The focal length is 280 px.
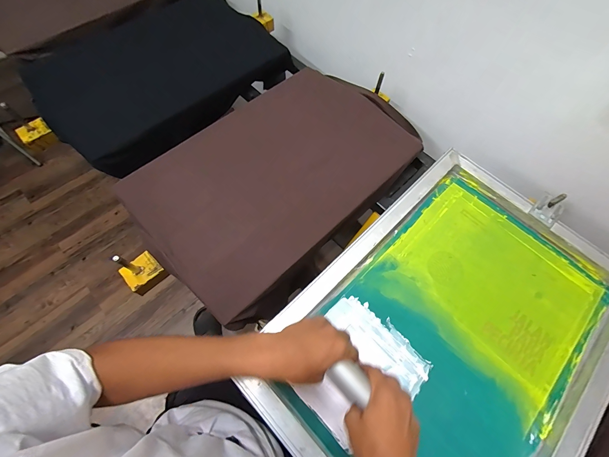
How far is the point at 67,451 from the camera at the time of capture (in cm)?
23.3

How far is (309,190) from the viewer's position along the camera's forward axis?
25.02 inches

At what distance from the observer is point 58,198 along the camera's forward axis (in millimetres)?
1545

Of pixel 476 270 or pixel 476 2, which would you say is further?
pixel 476 2

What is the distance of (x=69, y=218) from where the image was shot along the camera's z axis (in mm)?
1532

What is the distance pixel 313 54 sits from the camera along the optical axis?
3.711ft

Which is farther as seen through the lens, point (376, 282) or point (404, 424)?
point (376, 282)

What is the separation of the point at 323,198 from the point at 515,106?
556 millimetres

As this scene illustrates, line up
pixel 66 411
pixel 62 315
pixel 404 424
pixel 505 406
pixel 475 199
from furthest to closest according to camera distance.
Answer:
pixel 62 315 > pixel 475 199 > pixel 505 406 > pixel 404 424 > pixel 66 411

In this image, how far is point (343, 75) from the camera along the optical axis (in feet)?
3.49

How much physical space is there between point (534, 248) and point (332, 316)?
0.45m

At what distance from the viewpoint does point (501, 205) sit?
62.6 centimetres

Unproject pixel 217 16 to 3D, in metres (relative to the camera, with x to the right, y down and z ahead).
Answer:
(-0.309, -0.753, 1.001)

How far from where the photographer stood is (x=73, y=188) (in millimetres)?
1592

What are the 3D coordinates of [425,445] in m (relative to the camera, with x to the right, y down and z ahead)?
(0.192, 0.343, 0.446)

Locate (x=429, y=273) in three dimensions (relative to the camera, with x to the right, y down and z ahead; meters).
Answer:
(0.246, 0.088, 0.557)

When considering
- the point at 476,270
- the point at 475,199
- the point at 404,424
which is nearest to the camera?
the point at 404,424

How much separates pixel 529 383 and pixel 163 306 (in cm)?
134.7

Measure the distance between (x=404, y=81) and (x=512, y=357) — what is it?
2.434 ft

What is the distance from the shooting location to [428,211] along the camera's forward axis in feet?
2.03

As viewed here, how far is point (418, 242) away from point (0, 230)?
2007 millimetres

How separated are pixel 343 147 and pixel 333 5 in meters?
0.65

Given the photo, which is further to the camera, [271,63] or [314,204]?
[271,63]
